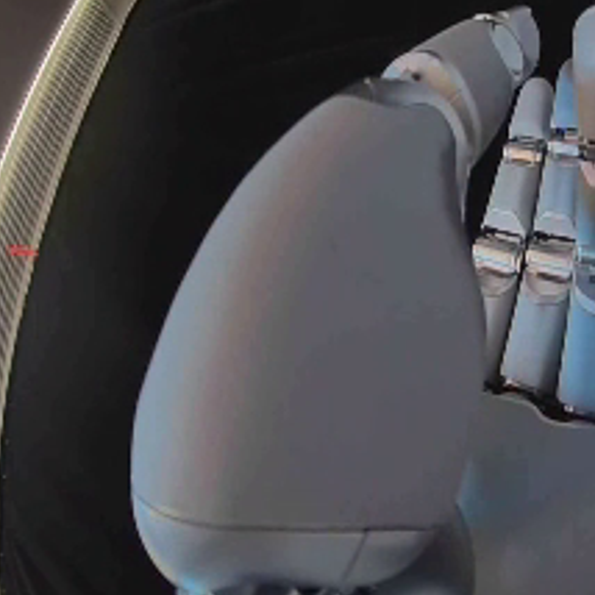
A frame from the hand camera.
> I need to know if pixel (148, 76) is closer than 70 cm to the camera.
No.
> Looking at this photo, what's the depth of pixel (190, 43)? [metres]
The depth is 1.150 m.
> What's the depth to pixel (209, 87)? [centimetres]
Pixel (209, 87) sits about 101.2 cm away.
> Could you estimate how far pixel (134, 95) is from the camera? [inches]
Its depth is about 50.4 in.
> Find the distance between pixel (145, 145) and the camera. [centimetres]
Maybe 113.2 cm.
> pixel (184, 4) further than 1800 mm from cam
No.
